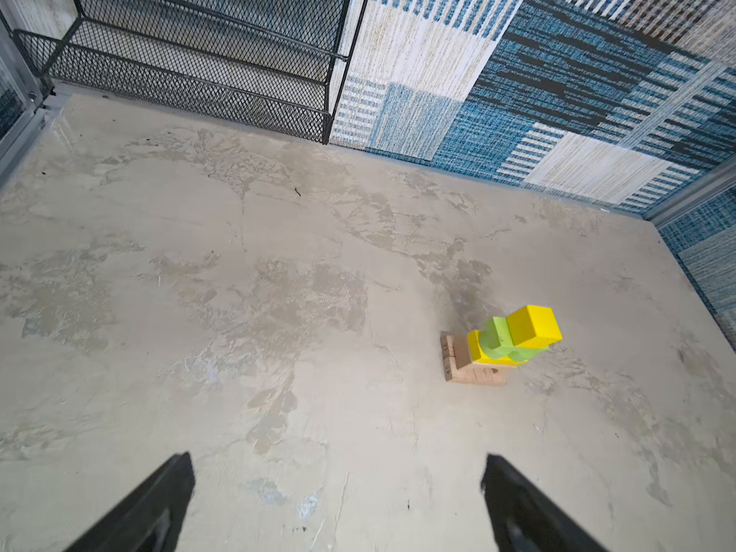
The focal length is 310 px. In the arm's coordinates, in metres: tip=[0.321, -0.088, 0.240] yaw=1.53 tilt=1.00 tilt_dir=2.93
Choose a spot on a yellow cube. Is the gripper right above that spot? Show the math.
Yellow cube: at (531, 323)
Where the gripper would land: (271, 450)
Offset right in the image ≈ 0.222 m
Offset up in the image ≈ 0.096 m
Image right, in the arm's axes = (cos(yaw), sin(yaw)) = (cos(1.53), sin(1.53)) = (0.041, 0.999)
Image up, in the arm's axes = (-sin(yaw), cos(yaw)) = (-0.999, 0.041)
Move = offset right * image right + offset up * image up = 0.222 * (0.041, 0.999) + 0.096 * (-0.999, 0.041) = (-0.087, 0.226) m
New position = tip + move = (0.321, -0.088) + (-0.087, 0.226) = (0.234, 0.138) m
Length of the move = sqrt((-0.087)^2 + 0.226^2) = 0.242 m
Lined up (within 0.02 m)? 0.242 >= 0.02, so no
